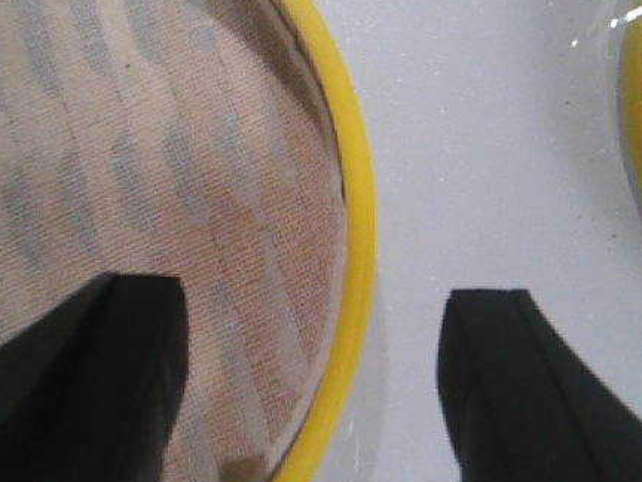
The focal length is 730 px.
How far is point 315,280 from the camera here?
0.692 ft

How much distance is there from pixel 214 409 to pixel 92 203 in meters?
0.070

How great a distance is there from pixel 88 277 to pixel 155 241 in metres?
0.022

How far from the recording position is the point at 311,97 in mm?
204

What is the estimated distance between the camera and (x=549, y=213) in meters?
0.241

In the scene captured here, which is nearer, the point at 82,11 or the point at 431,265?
the point at 82,11

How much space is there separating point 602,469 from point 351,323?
0.104 metres

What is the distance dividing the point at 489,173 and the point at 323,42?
0.289ft

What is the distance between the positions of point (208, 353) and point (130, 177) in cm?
5.7

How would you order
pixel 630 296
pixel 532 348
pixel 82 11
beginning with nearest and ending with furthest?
pixel 532 348, pixel 82 11, pixel 630 296

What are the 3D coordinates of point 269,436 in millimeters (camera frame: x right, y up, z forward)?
(-14, -53, 209)

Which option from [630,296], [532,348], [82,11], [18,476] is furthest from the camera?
[630,296]

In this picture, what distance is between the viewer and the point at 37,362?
0.088 metres

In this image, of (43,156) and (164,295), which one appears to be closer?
(164,295)

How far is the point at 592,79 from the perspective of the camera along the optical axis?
0.245 m

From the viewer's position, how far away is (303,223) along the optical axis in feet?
0.701

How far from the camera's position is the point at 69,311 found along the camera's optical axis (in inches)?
3.99

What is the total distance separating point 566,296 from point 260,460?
0.358ft

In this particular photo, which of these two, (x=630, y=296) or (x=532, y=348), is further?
(x=630, y=296)

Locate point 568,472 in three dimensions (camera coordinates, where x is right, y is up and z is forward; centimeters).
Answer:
(2.6, -2.4, 7.9)

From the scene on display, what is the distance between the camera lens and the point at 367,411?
23.6 cm

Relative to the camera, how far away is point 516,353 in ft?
0.323

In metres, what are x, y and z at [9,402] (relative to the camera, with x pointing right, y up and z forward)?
(-0.033, -0.017, 0.079)
